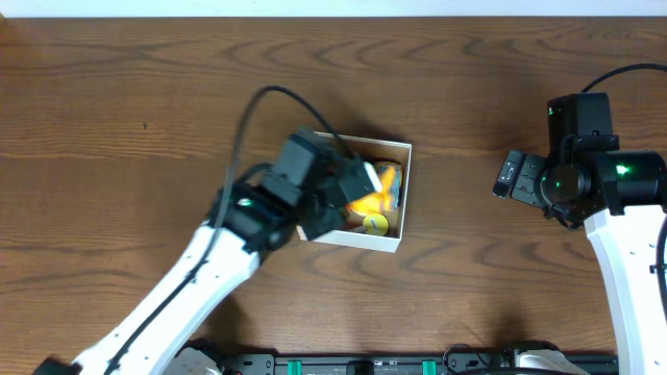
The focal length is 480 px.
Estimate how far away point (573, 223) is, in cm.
62.7
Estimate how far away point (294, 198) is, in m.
0.530
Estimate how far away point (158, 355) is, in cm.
41.6
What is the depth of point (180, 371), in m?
0.607
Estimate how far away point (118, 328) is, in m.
0.419
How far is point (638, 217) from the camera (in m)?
0.432
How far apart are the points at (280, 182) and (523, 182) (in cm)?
32.8
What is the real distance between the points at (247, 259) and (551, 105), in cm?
38.3
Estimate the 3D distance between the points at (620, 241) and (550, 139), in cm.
16.2
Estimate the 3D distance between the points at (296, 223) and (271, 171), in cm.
6.5
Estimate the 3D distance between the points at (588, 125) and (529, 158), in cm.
12.9
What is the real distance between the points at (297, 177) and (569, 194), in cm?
28.0
